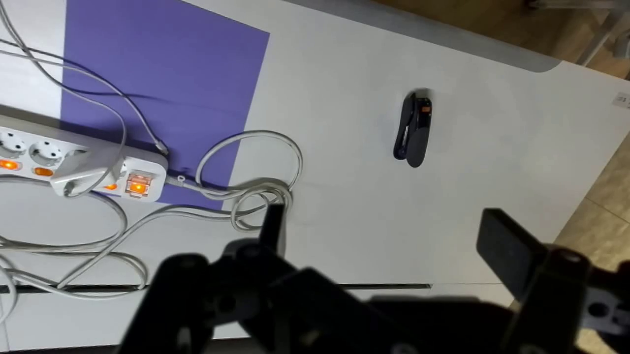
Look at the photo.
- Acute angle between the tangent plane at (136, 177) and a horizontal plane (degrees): 6 deg
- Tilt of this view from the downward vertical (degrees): 34 deg
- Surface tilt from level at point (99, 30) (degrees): 1 deg
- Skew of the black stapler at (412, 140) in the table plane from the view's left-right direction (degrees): 84 deg
